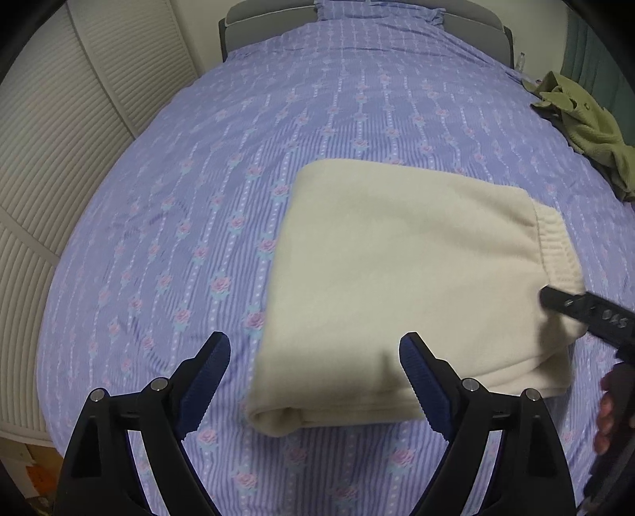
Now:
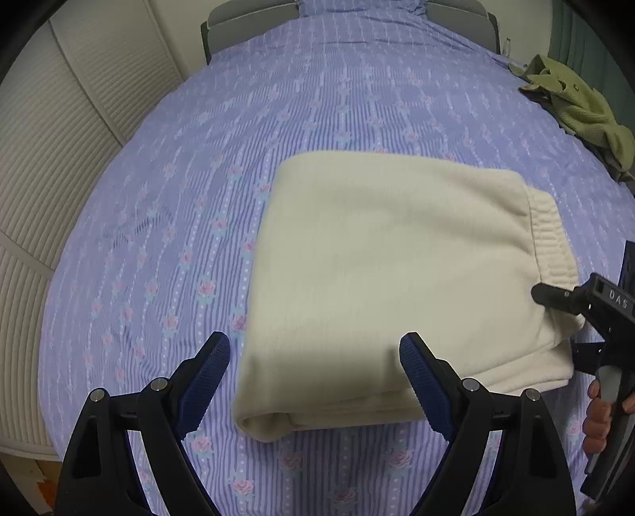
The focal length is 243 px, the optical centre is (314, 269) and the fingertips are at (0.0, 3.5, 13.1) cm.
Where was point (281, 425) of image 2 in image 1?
[292, 421]
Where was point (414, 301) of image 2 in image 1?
[425, 305]
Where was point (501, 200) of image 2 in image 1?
[510, 211]
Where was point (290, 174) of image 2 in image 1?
[309, 179]
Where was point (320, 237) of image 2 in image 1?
[339, 240]
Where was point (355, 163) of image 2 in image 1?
[373, 173]
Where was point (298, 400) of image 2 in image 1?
[310, 396]
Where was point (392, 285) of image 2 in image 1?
[405, 289]
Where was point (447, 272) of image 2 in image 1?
[456, 280]
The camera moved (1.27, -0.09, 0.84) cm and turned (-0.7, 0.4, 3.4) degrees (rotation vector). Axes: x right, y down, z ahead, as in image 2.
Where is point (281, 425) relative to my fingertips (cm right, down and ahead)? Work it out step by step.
Same point in image 1: (292, 421)
Lens distortion: too large to triangulate
Depth by eye ≈ 15.3 cm
Right of the camera ≈ -2.4 cm
Down from the camera ≈ 11.7 cm
Offset = (right, down, depth) - fingertips = (-2.4, 11.7, 15.3) - (0.0, 3.5, 13.1) = (-2.4, 8.2, 2.2) cm
Is that point where the fingertips would close? no
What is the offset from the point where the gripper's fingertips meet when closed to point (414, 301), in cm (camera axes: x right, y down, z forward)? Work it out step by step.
Same point in image 1: (425, 305)
Lens distortion: too large to triangulate
Depth by eye ≈ 15.8 cm
Right of the camera ≈ 7.0 cm
Down from the camera ≈ 2.3 cm
Offset = (right, down, depth) - fingertips = (7.0, 2.3, 15.8) - (0.0, 3.5, 13.1) = (7.0, -1.2, 2.7) cm
Is that point where the fingertips would close? no
